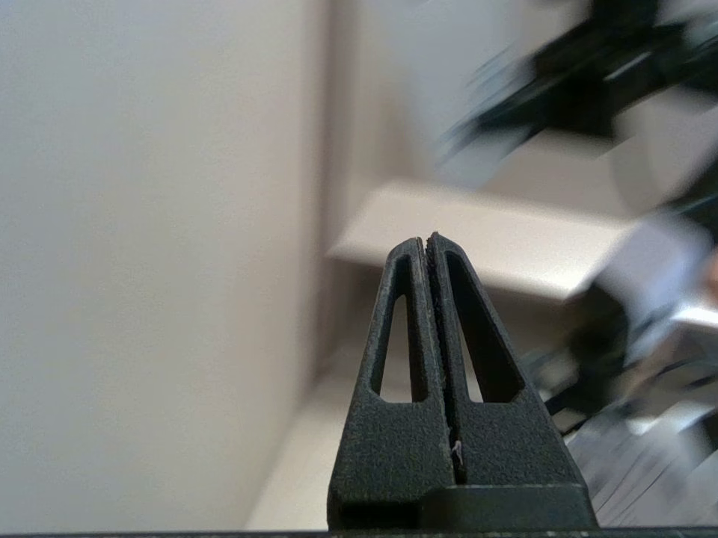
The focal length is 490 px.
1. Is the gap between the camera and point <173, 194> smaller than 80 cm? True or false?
True.
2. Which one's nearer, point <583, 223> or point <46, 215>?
Should be point <46, 215>.
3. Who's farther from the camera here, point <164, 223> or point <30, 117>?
I think point <164, 223>.
